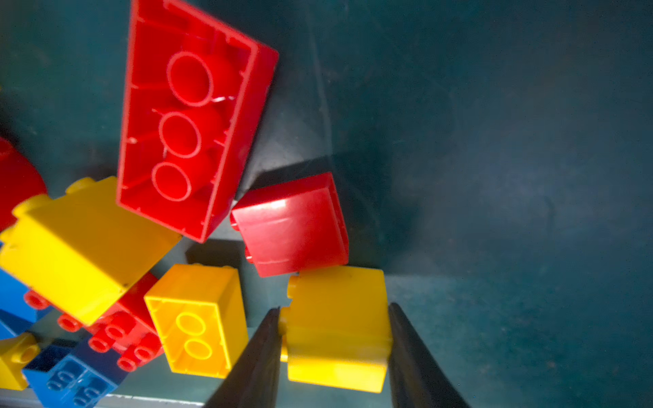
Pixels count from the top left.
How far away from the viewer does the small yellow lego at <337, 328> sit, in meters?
Roughly 0.082 meters from the viewpoint.
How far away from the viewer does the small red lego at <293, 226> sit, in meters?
Roughly 0.089 meters from the viewpoint.
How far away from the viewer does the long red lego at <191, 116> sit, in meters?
Roughly 0.070 meters from the viewpoint.
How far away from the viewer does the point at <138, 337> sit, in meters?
Roughly 0.113 meters from the viewpoint.
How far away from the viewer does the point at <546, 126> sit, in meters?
Roughly 0.082 meters from the viewpoint.
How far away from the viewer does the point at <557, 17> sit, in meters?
Roughly 0.071 meters from the viewpoint.
